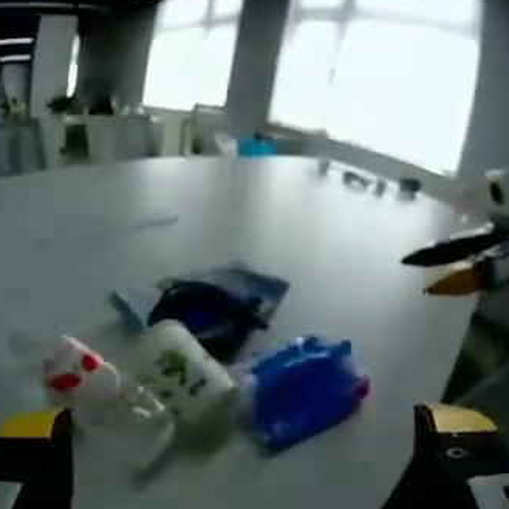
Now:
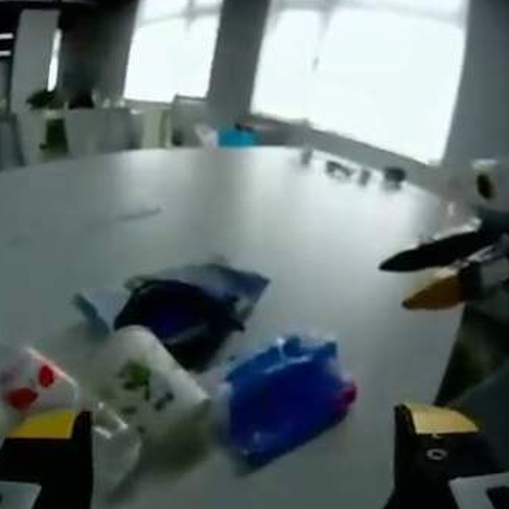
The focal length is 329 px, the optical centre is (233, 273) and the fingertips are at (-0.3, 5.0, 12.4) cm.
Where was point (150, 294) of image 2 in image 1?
[179, 295]
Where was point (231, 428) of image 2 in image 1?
[255, 415]
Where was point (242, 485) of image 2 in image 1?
[262, 468]
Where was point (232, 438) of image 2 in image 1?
[256, 425]
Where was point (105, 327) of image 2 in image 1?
[139, 323]
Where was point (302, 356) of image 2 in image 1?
[320, 352]
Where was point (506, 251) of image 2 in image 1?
out of view
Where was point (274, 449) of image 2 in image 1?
[292, 437]
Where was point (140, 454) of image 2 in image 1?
[172, 435]
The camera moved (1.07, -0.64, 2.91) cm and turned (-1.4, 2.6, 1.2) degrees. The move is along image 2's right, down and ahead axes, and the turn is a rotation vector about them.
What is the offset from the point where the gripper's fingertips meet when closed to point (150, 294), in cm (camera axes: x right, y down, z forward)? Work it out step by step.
In image 1: (179, 295)
Lens distortion: too large to triangulate
Depth ≈ 35.3 cm
Right of the camera = (x − centre x) × depth ÷ focal length = (150 − 233) × 35.3 ÷ 329 = -8.9 cm
Down from the camera = (y − centre y) × depth ÷ focal length = (294 − 273) × 35.3 ÷ 329 = 2.3 cm
Offset = (right, down, depth) − fingertips = (-8.9, 2.3, 35.3) − (-0.3, 5.0, 12.4) = (-8.6, -2.7, 22.9) cm
Is that point where the fingertips would close? no
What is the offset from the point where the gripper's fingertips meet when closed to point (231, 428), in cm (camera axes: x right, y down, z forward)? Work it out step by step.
In image 1: (255, 415)
Lens distortion: too large to triangulate
Depth ≈ 23.3 cm
Right of the camera ≈ -0.1 cm
Down from the camera ≈ 11.9 cm
Offset = (right, down, depth) − fingertips = (-0.1, 11.9, 23.3) − (-0.3, 5.0, 12.4) = (0.2, 6.9, 10.9) cm
Is that point where the fingertips would close? no
